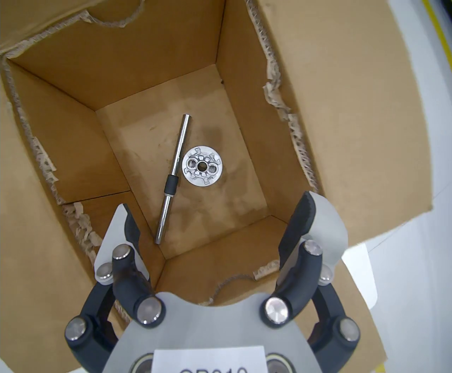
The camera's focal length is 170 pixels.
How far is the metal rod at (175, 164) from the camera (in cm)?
29.4
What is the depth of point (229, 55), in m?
0.222
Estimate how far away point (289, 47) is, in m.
0.151
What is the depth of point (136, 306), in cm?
6.3
